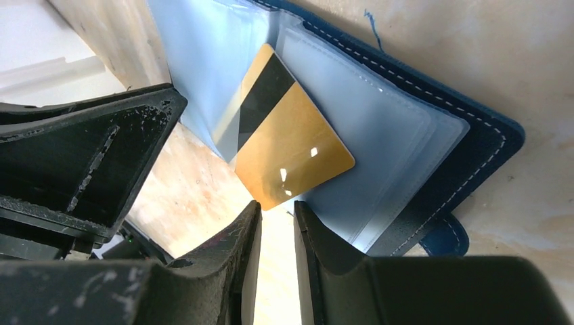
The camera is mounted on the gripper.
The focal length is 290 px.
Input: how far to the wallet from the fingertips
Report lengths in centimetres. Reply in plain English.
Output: Straight-line range from the fingertips to the wallet: 8.0 cm.
